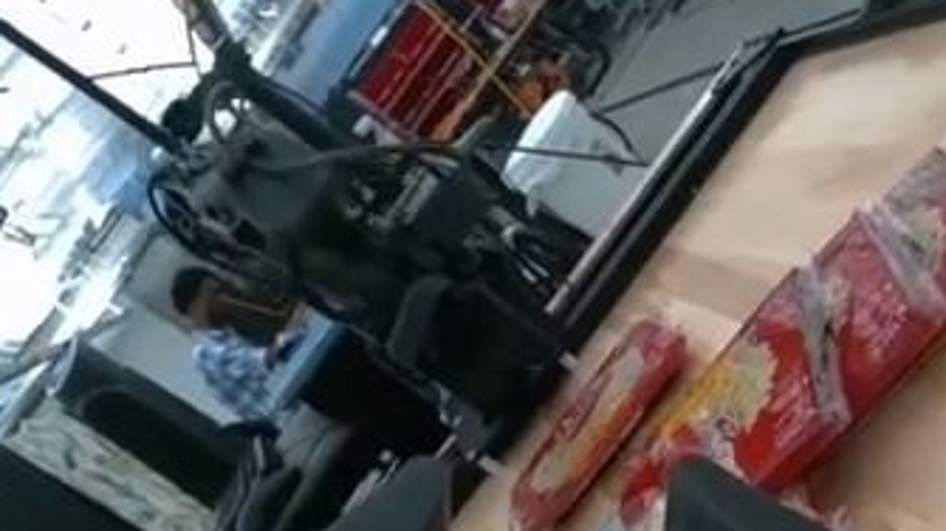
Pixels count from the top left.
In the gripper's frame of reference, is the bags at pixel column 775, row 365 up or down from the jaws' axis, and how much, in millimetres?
110 mm down

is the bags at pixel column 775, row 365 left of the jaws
no

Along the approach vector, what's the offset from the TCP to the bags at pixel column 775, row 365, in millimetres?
310 mm

